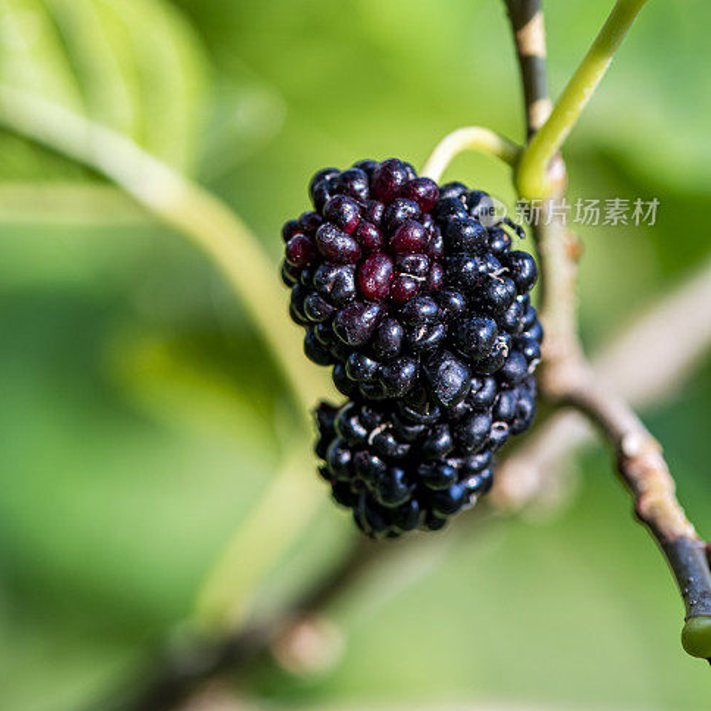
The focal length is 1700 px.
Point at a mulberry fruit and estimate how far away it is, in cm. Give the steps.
Pixel: (412, 338)
Opposite edges: (391, 159), (432, 529)
Apparent size = sqrt((432 - 391)**2 + (529 - 159)**2) = 372 px
Real size ~ 2.4 cm
Depth = focal length * real size / apparent size = 1700 * 2.4 / 372 = 11.0 cm
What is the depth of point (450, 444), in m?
0.109
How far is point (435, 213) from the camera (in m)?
0.112
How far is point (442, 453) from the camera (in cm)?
10.9
